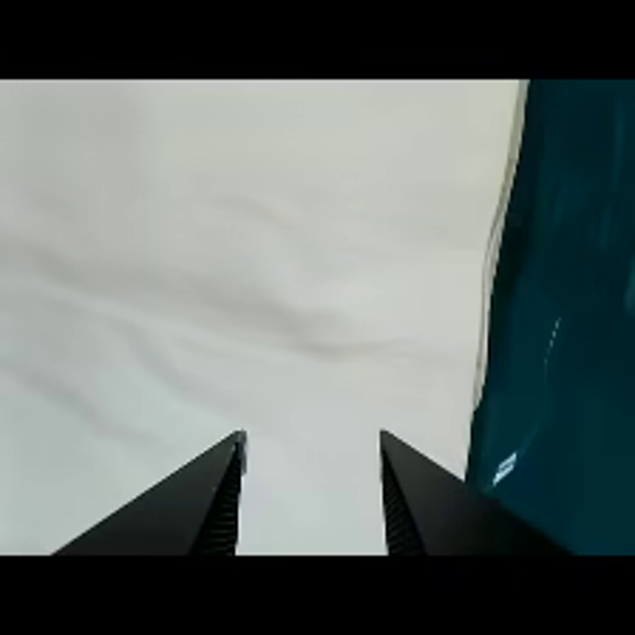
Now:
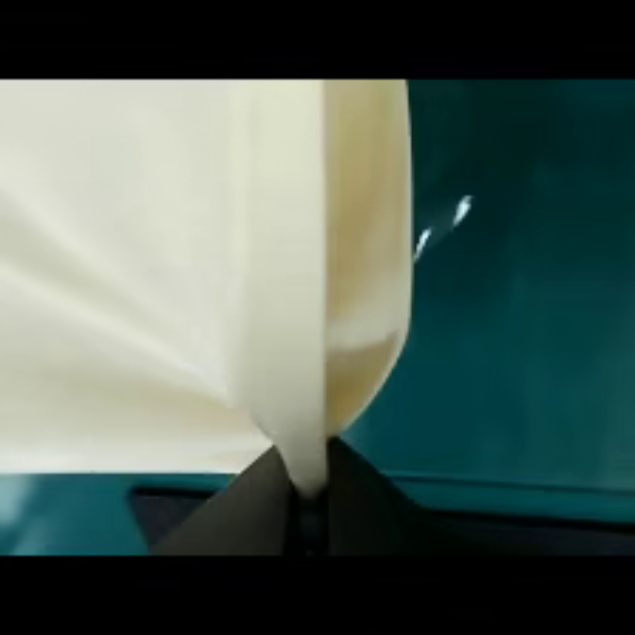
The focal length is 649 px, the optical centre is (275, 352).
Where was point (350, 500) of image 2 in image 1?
on the gripper
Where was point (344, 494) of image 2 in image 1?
on the gripper
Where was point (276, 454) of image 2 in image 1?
on the gripper
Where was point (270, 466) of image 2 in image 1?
on the gripper
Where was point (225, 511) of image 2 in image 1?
on the gripper
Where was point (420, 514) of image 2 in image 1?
on the gripper
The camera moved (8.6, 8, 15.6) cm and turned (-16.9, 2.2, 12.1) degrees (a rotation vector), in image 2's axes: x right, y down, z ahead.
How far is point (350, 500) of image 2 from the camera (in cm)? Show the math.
Same point in image 1: it moves with the camera, so can't triangulate
Depth by eye ≈ 12.3 cm
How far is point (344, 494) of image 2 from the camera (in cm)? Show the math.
Same point in image 1: it moves with the camera, so can't triangulate
Depth by eye ≈ 12.7 cm
